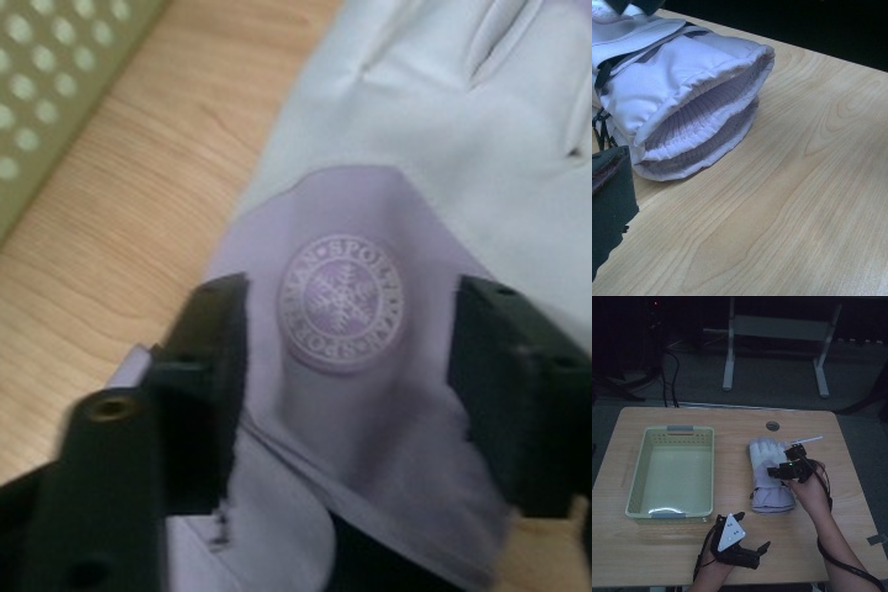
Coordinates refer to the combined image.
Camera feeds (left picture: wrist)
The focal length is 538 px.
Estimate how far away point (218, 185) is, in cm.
22.5
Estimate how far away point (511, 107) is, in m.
0.11
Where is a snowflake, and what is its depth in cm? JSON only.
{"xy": [344, 297], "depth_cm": 9.6}
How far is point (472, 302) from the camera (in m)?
0.09
